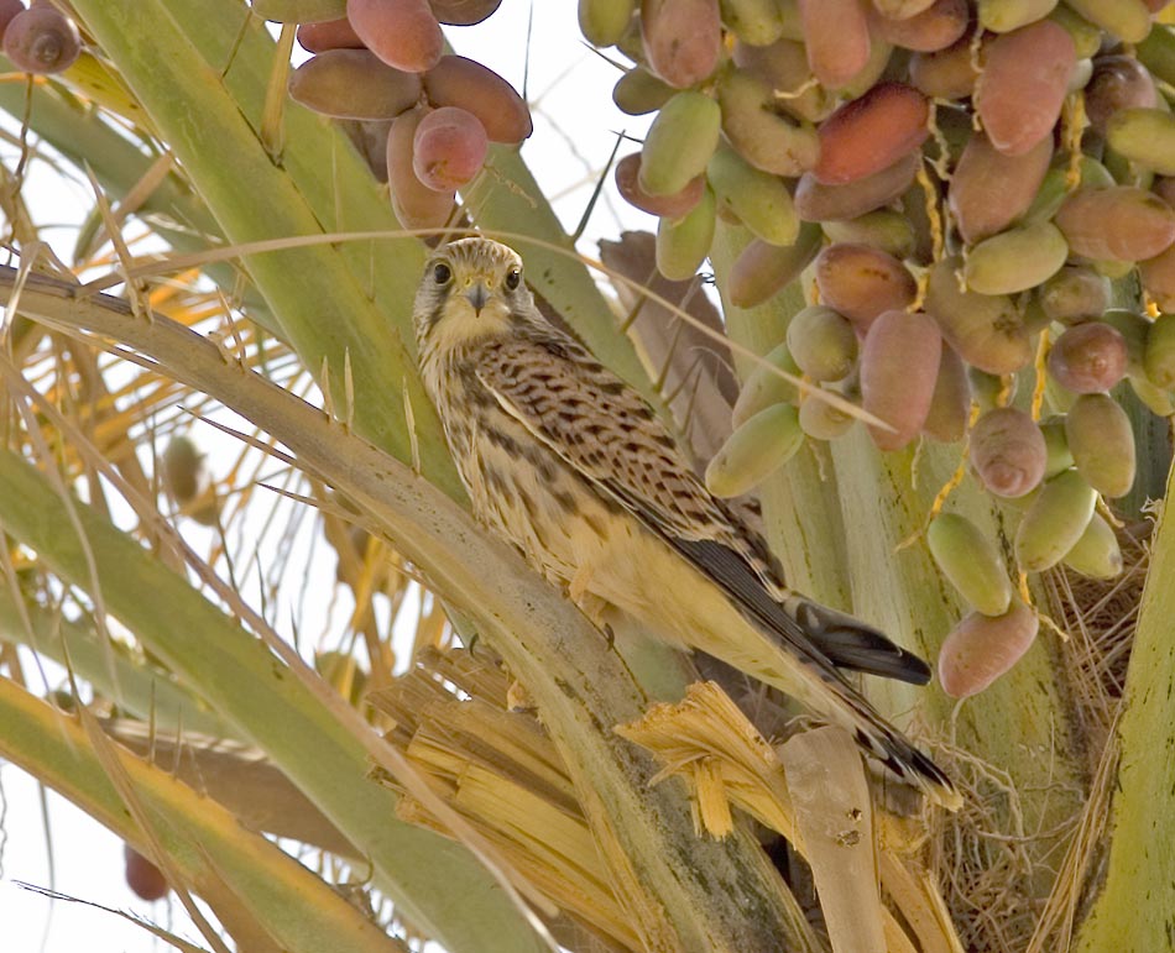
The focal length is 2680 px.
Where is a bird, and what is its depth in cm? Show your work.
Pixel: (631, 503)
Edge pixels: (418, 300), (957, 805)
Size in pixels = sqrt((957 - 418)^2 + (805 - 300)^2) = 739 px
True size ≈ 31.0 cm
Depth = focal length * true size / size in pixels = 2680 * 31.0 / 739 = 112.4 cm
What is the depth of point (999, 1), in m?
0.671
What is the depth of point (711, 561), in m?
1.062
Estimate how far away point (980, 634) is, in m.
0.748
